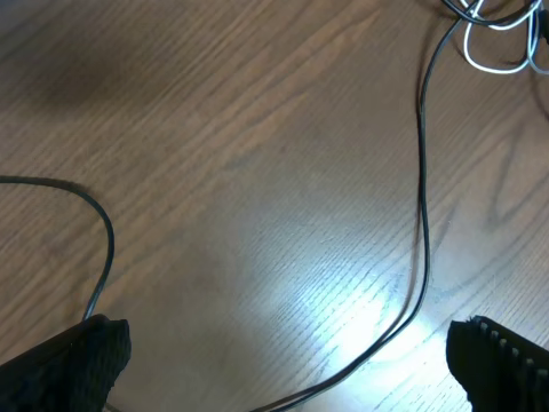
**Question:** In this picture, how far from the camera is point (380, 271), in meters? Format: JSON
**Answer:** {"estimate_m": 0.355}

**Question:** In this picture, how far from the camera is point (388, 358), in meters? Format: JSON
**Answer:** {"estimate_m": 0.361}

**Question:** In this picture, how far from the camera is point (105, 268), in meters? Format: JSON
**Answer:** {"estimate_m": 0.324}

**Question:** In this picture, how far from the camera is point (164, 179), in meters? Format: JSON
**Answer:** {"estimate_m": 0.327}

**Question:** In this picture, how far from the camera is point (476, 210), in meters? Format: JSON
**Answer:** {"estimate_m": 0.365}

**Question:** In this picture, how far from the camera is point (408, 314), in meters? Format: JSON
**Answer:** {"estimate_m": 0.361}

